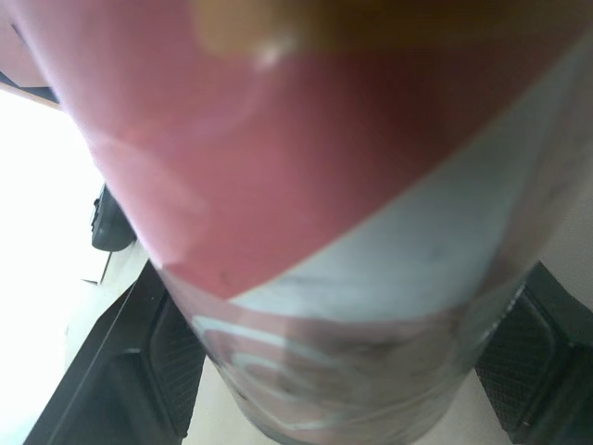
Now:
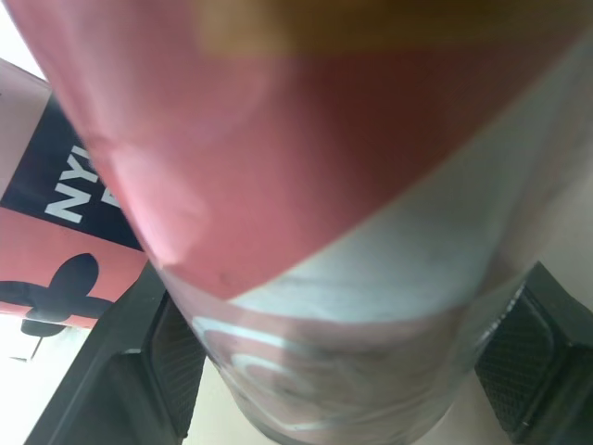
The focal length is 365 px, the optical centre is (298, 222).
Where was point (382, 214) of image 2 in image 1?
moved
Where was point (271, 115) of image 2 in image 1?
moved
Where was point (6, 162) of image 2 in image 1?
out of view
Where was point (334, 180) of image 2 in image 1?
moved
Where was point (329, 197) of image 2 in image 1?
moved
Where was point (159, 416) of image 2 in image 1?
on the gripper
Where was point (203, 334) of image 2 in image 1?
on the gripper
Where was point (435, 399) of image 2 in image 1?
on the gripper
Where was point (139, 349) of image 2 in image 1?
on the gripper
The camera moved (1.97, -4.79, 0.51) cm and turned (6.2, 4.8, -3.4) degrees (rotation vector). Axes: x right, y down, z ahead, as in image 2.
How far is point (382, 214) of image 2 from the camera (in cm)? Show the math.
In image 1: it moved, so can't triangulate
Depth by eye ≈ 4.5 cm
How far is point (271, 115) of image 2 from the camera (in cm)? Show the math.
In image 1: it moved, so can't triangulate
Depth by eye ≈ 3.9 cm
